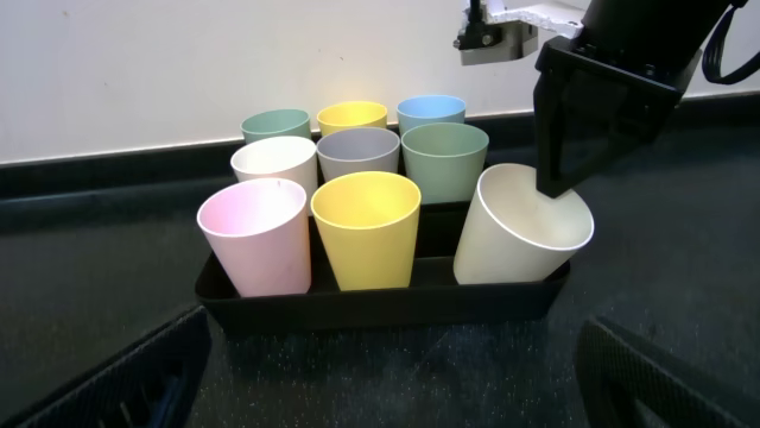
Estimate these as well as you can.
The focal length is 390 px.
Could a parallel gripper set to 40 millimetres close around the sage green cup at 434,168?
No
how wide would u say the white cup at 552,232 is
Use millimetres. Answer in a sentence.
Edge to edge, the white cup at 552,232 spans 79 millimetres.
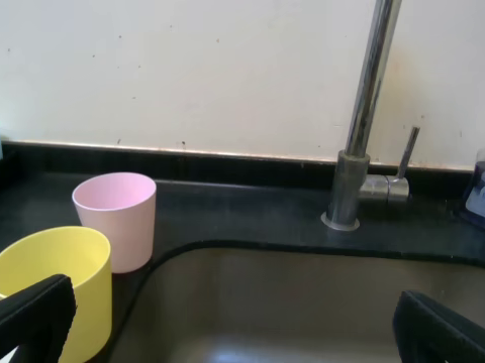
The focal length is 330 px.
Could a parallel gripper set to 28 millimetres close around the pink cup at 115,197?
No
